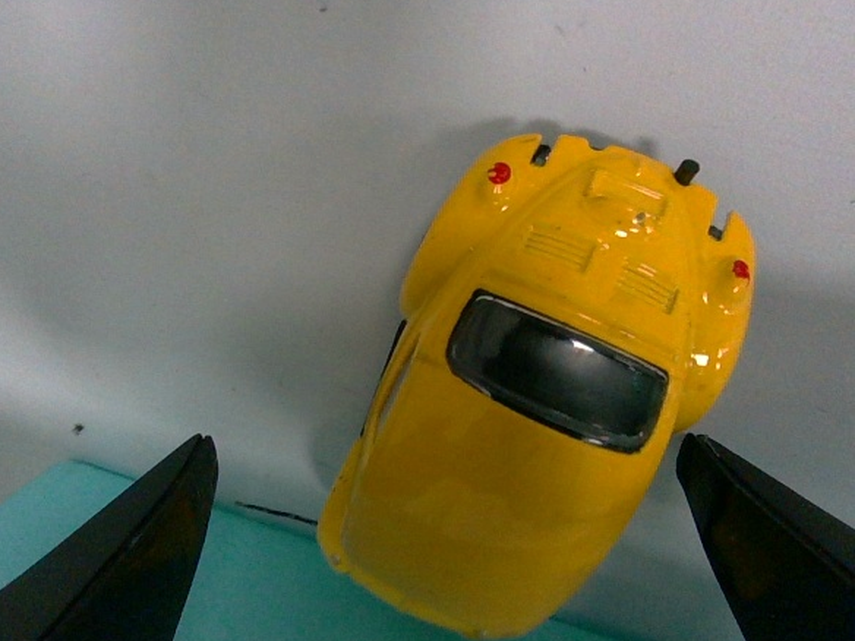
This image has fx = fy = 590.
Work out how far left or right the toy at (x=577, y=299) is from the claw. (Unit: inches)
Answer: Right: 0.6 inches.
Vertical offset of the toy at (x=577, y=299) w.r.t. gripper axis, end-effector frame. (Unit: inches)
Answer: Up: 1.4 inches.
